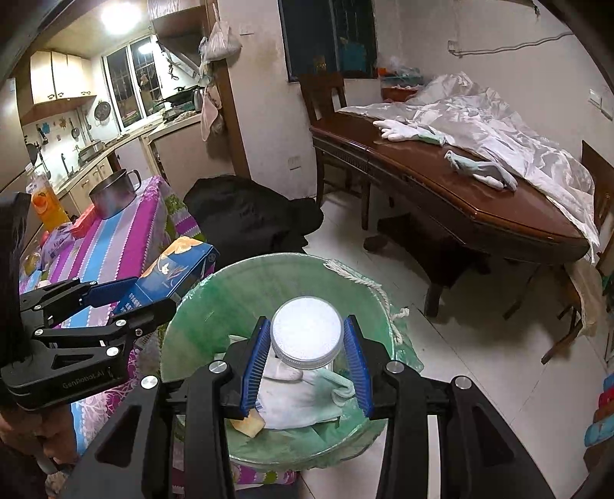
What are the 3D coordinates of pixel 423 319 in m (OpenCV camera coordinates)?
(0.534, 0.262, 0.954)

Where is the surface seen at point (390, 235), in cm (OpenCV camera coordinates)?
(41.9, -13.0, 110.9)

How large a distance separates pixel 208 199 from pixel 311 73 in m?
1.028

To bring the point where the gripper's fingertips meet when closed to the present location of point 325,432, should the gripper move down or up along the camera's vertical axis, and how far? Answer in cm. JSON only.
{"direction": "down", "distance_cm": 12.3}

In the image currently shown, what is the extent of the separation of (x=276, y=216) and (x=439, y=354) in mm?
1148

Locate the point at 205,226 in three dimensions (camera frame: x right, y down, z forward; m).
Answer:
(-0.569, -0.205, 1.251)

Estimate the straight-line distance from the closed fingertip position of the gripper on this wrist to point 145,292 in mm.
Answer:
133

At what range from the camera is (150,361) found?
0.237 meters

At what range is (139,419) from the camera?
45mm

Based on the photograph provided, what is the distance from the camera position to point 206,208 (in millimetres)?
1316

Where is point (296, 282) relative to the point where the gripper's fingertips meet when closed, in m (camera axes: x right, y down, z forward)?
(-0.014, -0.010, 0.186)

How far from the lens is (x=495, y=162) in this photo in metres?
0.333

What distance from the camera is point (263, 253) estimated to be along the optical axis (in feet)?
4.199

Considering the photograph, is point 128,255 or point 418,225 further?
point 418,225

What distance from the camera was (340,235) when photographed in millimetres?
1438

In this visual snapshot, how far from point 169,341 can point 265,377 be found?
4.80 inches

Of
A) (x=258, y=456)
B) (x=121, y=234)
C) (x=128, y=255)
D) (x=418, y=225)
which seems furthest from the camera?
(x=418, y=225)

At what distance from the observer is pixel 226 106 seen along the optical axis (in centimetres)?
110.7

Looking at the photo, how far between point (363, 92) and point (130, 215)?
5.621ft

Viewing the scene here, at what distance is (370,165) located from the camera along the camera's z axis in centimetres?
51.0

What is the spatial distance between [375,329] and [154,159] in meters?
1.777

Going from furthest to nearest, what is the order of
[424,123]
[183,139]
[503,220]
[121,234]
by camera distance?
1. [183,139]
2. [424,123]
3. [121,234]
4. [503,220]

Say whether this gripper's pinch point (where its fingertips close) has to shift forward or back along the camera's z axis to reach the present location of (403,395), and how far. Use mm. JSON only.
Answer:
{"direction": "back", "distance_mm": 68}

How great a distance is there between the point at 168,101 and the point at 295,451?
97.15 inches

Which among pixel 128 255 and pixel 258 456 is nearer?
pixel 258 456

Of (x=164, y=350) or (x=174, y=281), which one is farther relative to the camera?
(x=164, y=350)

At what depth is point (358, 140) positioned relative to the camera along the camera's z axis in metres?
0.542
